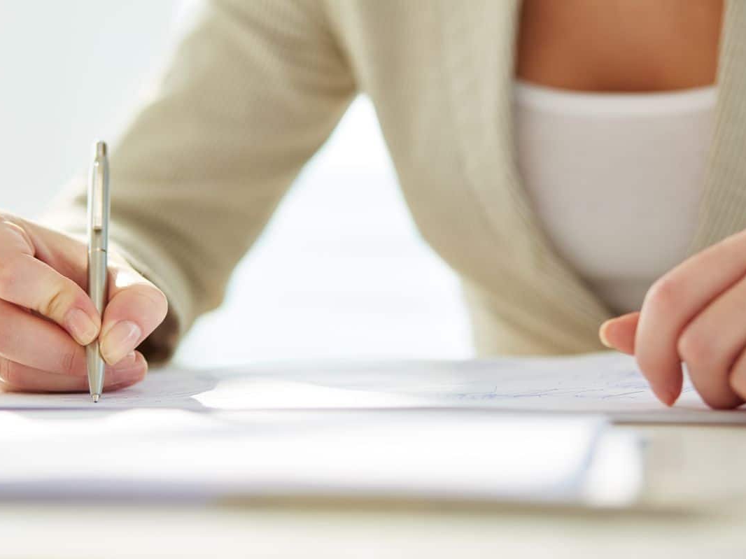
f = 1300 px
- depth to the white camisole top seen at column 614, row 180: 101 centimeters
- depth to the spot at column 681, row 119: 97 centimeters
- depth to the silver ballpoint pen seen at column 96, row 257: 67 centimeters
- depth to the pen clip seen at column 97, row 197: 67 centimeters
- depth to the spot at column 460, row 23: 104 centimeters
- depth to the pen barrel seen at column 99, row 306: 67 centimeters
